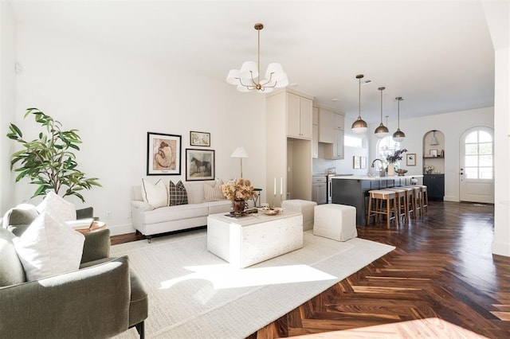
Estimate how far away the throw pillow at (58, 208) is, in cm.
221.2
